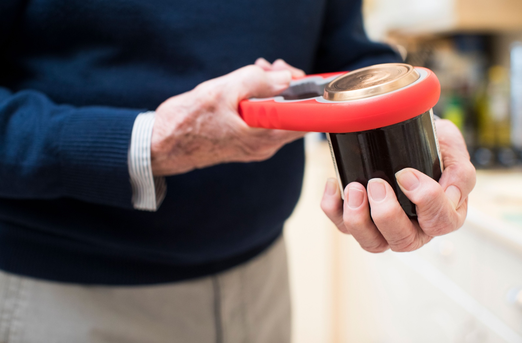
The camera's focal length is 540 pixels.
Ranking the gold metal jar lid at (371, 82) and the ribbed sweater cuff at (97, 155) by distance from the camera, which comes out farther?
The ribbed sweater cuff

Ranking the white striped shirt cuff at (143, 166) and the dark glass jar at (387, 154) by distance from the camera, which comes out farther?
The white striped shirt cuff

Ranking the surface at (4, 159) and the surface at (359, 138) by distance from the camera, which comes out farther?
The surface at (4, 159)

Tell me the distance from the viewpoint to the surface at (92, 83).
48.6cm

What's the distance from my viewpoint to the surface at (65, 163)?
42.8cm

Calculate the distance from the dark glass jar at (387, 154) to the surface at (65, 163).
25.0cm

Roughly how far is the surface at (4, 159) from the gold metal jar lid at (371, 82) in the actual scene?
28.6cm

